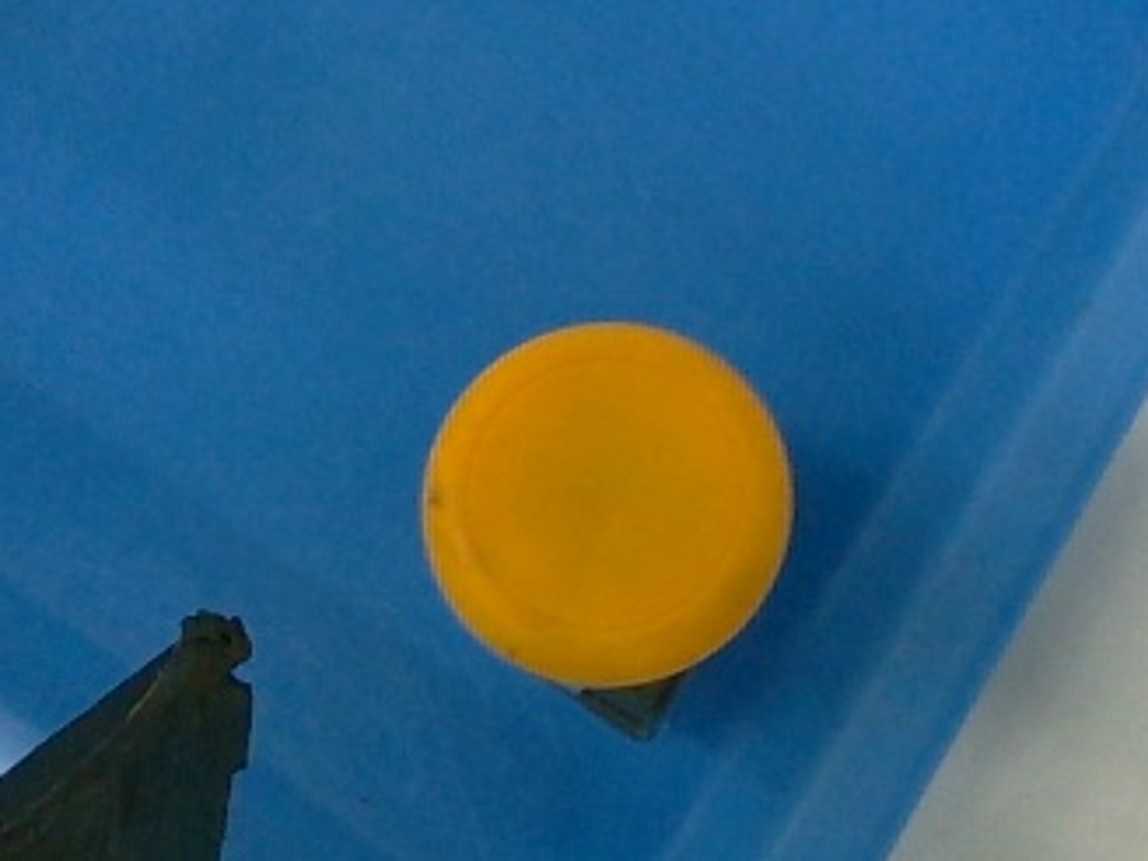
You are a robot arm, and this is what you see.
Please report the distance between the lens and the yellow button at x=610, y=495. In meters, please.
0.146 meters.
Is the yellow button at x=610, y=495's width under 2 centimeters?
No.
